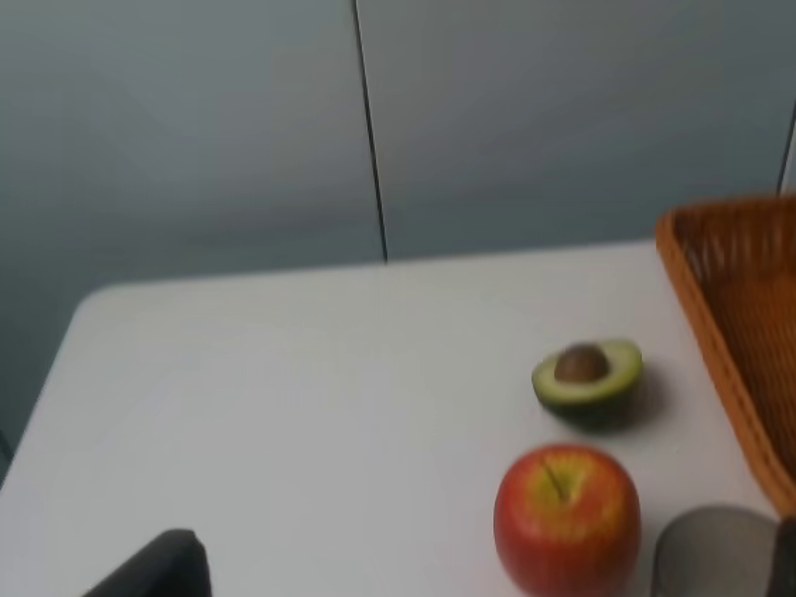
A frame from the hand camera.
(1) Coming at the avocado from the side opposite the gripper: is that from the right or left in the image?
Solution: Right.
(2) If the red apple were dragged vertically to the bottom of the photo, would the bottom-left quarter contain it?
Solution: No.
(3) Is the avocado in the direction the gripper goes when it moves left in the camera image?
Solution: No.
